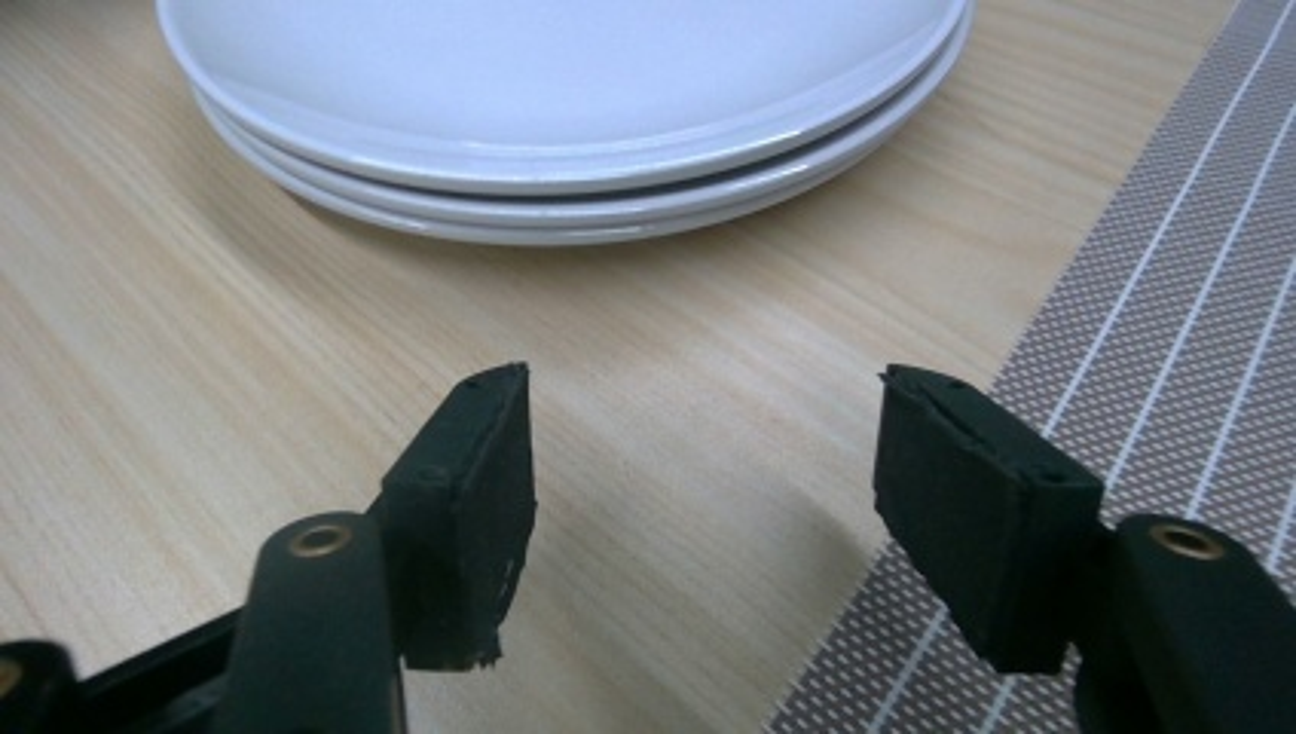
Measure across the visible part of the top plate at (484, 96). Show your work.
Physical size ≈ 13.6 cm
Edge pixels: (215, 97), (884, 97)
Size in the image = 884 - 215 = 669 px
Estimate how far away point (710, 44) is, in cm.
18.8
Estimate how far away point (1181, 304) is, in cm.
14.0
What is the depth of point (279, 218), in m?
0.158
